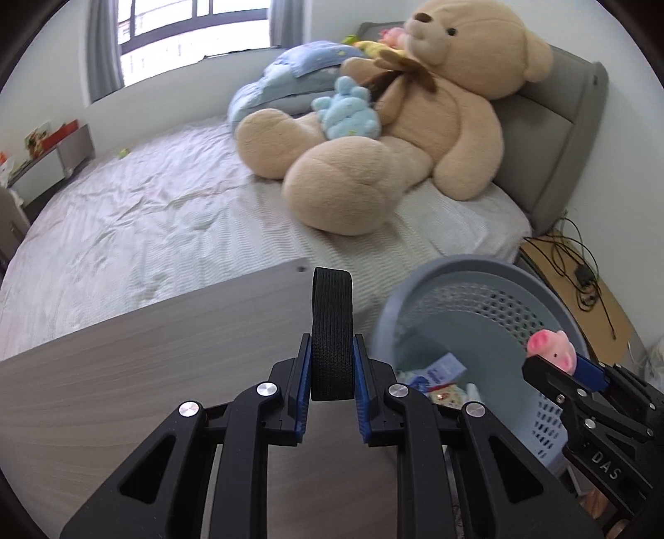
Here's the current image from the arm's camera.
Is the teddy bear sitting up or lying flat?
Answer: It's sitting up, leaning back towards the headboard.
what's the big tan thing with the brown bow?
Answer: It's a large teddy bear.
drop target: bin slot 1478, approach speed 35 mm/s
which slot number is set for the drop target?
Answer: Slot 1478
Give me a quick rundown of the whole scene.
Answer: It's a bedroom with a bed against a grey padded headboard, soft toys and bedding on top, and a window behind. In front there's a wood-grain surface and a plastic basket with a few items in it. Black gripper arms are visible at the bottom and right, the right one by a small pink object.
From the camera, how far is the point at column 342, row 444? Give it in cm.
Answer: Roughly 16.3 cm from the viewpoint.
Depth to the point at column 271, row 359, please. Give it in cm.
Answer: 20.8 cm from the camera.
Is the distance from the camera to the grey-blue perforated plastic basket located at column 477, row 274 smaller than the distance from the camera to the grey wood-grain tabletop located at column 145, row 373? True or false?
Answer: false
